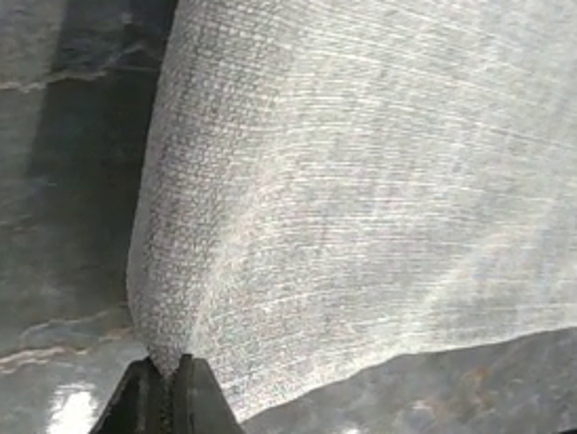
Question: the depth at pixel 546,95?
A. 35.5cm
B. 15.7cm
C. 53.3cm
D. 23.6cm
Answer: D.

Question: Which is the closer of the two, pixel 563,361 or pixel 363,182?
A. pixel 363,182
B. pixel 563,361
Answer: A.

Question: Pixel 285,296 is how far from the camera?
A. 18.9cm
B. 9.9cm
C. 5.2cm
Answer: A.

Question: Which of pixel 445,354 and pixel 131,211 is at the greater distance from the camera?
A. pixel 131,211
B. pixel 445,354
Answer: B.

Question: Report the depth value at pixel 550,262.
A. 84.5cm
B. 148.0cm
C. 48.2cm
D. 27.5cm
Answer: D.

